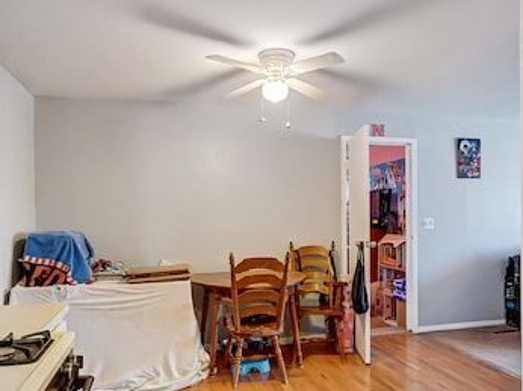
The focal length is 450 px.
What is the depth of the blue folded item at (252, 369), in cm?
355.9
